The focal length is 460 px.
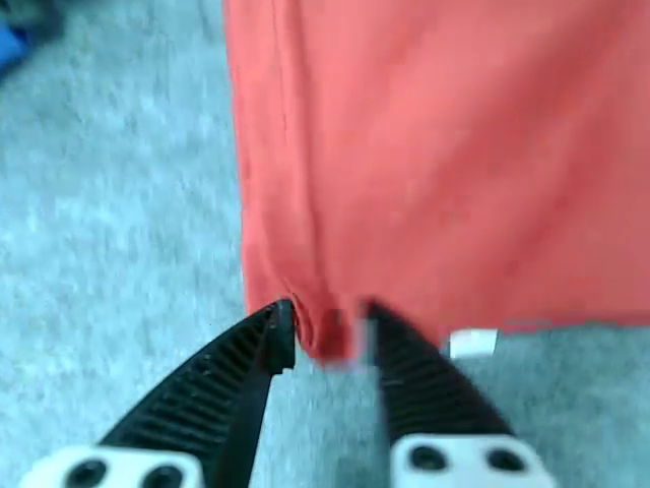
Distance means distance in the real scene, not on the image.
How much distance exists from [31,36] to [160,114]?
0.152 feet

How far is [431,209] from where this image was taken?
0.496 feet

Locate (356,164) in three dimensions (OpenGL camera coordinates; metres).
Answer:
(0.015, 0.025, -0.154)

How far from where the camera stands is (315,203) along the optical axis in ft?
0.508

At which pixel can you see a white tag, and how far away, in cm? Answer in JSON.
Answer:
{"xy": [472, 344], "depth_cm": 15.7}

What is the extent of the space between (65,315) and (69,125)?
6.5 cm

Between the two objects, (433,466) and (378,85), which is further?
(378,85)

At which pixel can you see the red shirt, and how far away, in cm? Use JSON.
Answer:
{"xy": [406, 153], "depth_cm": 15.2}

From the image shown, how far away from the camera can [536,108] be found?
0.148 metres

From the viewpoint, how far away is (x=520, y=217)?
148 mm

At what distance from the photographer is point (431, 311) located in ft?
0.495

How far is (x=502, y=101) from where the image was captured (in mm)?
148

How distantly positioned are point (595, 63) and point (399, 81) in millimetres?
62

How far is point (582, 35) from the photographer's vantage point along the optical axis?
0.145 m

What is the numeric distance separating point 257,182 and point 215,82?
0.034 meters

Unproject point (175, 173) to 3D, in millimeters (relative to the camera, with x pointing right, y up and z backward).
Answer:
(-46, 21, -152)

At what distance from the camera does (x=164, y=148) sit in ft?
0.496

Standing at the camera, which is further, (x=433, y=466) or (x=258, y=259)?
(x=258, y=259)
